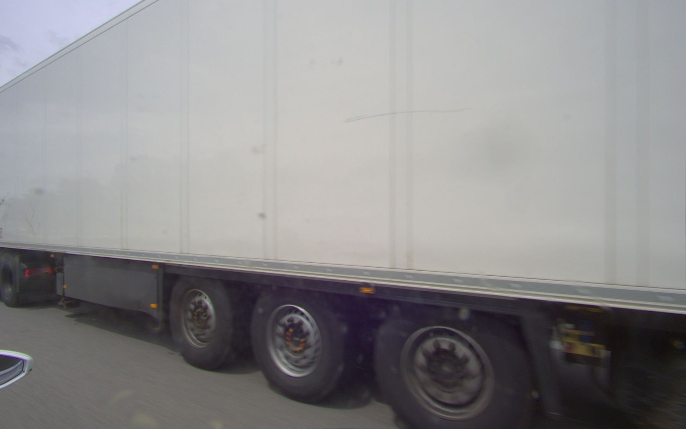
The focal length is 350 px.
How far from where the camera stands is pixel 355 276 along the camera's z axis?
2549 mm

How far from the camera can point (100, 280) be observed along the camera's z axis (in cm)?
472

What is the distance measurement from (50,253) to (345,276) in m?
6.19

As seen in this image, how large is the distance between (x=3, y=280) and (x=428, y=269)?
846 centimetres

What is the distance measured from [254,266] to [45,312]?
5258 millimetres

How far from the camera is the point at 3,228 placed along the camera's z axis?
6.68 m

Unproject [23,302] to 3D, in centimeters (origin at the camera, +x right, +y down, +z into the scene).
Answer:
(-635, 155, 696)

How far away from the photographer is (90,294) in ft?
17.2

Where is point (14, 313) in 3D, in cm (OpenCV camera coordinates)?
(-563, 152, 600)

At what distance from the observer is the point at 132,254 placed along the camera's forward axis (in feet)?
14.0

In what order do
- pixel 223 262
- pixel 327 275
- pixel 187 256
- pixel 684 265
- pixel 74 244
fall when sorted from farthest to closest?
pixel 74 244 > pixel 187 256 > pixel 223 262 > pixel 327 275 > pixel 684 265

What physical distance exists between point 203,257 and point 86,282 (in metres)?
4.16

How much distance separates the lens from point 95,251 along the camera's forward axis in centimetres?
478

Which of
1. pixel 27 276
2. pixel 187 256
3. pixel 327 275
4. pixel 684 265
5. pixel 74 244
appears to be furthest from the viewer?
pixel 27 276

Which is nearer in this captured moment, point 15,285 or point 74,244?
point 74,244

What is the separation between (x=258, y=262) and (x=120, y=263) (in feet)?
8.25

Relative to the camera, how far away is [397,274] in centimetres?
234

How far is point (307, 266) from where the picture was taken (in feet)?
9.36

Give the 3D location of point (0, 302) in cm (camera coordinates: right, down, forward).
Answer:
(-674, 155, 689)

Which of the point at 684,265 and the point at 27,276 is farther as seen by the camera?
the point at 27,276

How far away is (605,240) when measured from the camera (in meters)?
1.81

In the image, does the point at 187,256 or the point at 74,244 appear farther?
the point at 74,244

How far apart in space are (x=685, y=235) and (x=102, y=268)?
593 cm
